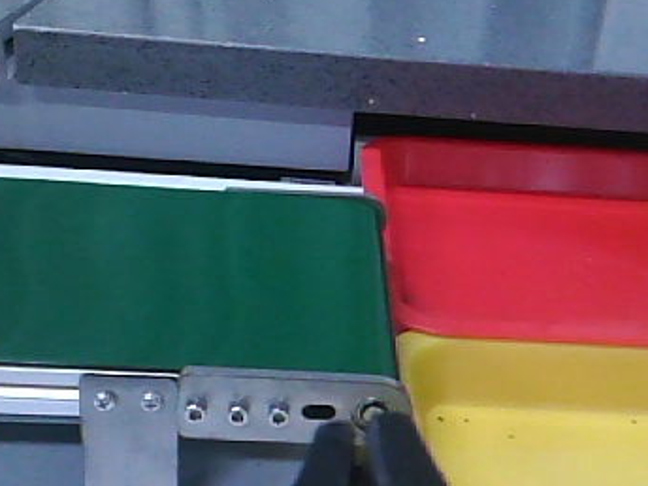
camera to the spot at 405,100 distance pls
[a] 60.7 cm
[b] 340.6 cm
[c] 107.8 cm
[d] 191.6 cm
-> [a] 60.7 cm
Estimate the camera's range to the spot at 383,85.
[a] 37.7 cm
[b] 14.8 cm
[c] 60.2 cm
[d] 23.6 cm
-> [c] 60.2 cm
Compute the depth of the spot at 260,422 in camera coordinates.
[a] 32.3 cm
[b] 16.3 cm
-> [a] 32.3 cm
How far would I have to move to get from the spot at 571,274 to the spot at 609,242 in a straight line?
[a] 5.8 cm
[b] 9.6 cm
-> [a] 5.8 cm
Distance of the spot at 571,274 from the lens?
[a] 109.8 cm
[b] 54.5 cm
-> [b] 54.5 cm
How far does the spot at 635,285 sit from the spot at 383,85?
[a] 50.1 cm
[b] 20.3 cm
[c] 31.9 cm
-> [b] 20.3 cm
How far does the spot at 635,285 lie from the point of view of this shot?
[a] 15.9 cm
[b] 53.8 cm
[c] 29.3 cm
-> [b] 53.8 cm
